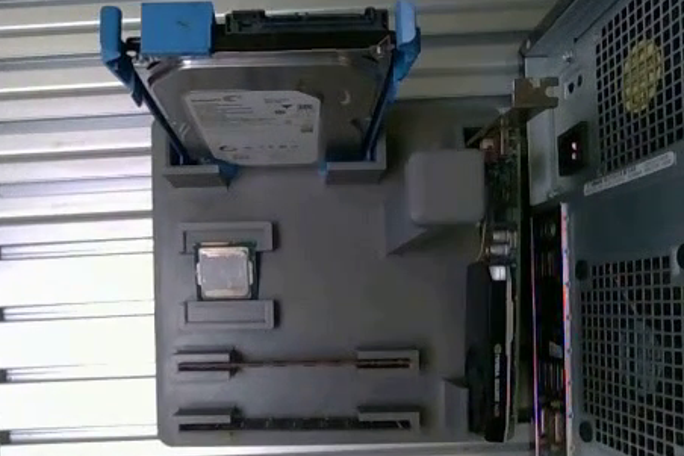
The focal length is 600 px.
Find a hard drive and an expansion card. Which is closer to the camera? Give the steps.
Hard drive: pixel (265, 105), depth ≈ 26.2 cm
Expansion card: pixel (494, 356), depth ≈ 29.4 cm
Comparison: 26.2 < 29.4
Answer: hard drive
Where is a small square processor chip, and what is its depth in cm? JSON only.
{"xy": [226, 270], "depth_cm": 35.7}
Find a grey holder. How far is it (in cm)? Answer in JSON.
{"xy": [303, 217], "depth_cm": 36.3}
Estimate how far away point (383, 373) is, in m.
0.362
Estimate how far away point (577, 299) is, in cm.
30.5
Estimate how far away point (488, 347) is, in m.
0.295
